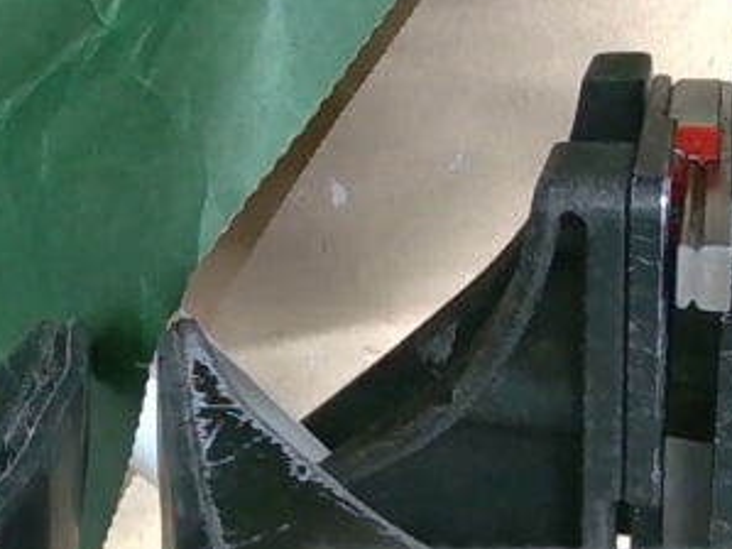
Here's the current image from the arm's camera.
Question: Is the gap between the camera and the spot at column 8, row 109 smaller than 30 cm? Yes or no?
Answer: yes

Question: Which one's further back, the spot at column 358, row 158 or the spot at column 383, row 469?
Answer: spot at column 358, row 158

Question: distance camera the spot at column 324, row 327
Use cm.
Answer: 31.3

